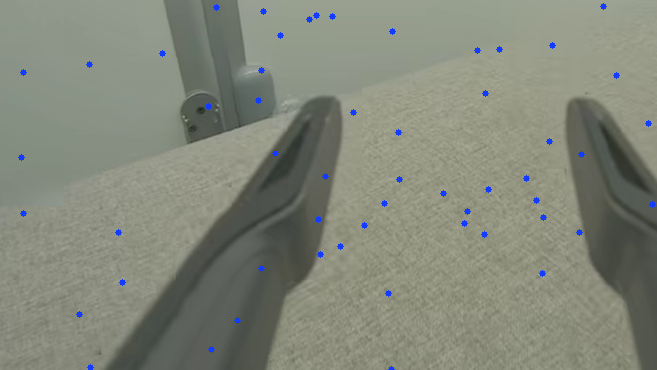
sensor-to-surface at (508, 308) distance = 7.4 in.
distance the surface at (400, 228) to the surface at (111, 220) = 4.6 in.
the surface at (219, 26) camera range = 22.5 in.
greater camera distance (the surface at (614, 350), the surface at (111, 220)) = The surface at (111, 220).
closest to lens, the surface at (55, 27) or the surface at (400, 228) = The surface at (400, 228).
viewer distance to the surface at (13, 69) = 19.8 in.
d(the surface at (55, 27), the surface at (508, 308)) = 17.8 in.
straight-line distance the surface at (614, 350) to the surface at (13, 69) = 19.6 in.
